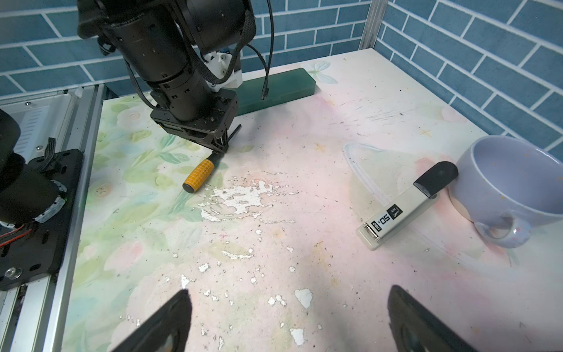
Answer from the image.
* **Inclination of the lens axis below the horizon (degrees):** 53 deg
